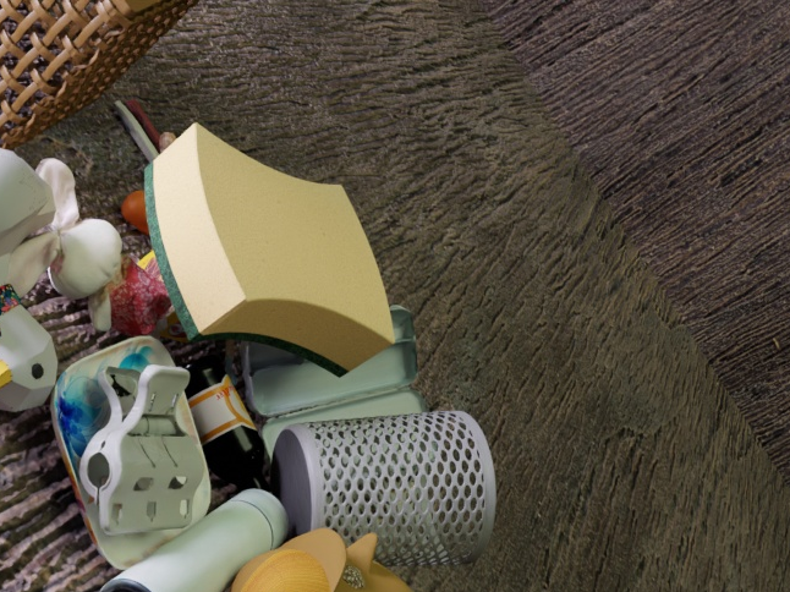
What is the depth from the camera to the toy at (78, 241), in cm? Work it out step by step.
Edge pixels: (35, 170), (173, 323)
True size across the line of sight ≈ 19.5 cm
Size in pixels = √((173 - 35)² + (323 - 170)²) = 206 px
Focal length ≈ 1120 px
Depth = focal length · true size / size in pixels = 1120 · 19.5 / 206 = 106.0 cm
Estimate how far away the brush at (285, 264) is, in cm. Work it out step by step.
Edge pixels: (199, 123), (199, 339)
True size across the line of sight ≈ 21.1 cm
Size in pixels = 339 - 123 = 216 px
Depth = focal length · true size / size in pixels = 1120 · 21.1 / 216 = 109.4 cm
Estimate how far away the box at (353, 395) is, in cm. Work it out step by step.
Edge pixels: (245, 402), (418, 359)
True size across the line of sight ≈ 19.3 cm
Size in pixels = √((418 - 245)² + (402 - 359)²) = 178 px
Depth = focal length · true size / size in pixels = 1120 · 19.3 / 178 = 121.4 cm
